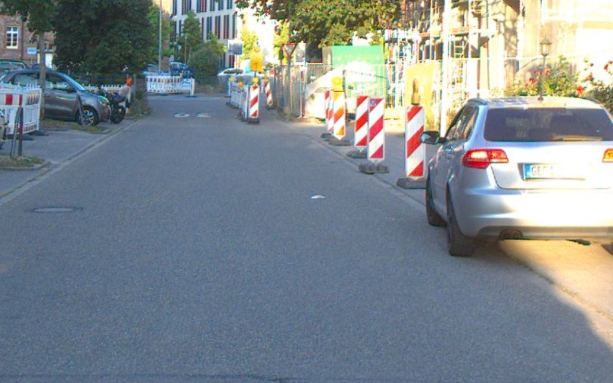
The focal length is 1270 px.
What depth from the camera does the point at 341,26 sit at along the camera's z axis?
4855 centimetres

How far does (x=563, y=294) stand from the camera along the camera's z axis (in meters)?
10.2

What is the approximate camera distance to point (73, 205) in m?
16.0

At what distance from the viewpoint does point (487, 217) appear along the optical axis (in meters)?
11.1

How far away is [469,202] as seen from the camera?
37.1ft

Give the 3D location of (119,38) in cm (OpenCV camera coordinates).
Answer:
(-725, -563, 4870)

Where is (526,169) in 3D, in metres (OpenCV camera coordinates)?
(1.88, -0.19, 11.00)

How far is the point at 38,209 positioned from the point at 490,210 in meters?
6.53

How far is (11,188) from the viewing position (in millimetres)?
18150

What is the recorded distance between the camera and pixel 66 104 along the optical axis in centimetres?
3658

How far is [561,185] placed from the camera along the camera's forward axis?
11.0 m

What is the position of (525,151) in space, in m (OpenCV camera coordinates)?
(1.88, -0.34, 11.02)

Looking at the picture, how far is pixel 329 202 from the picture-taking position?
55.3 ft
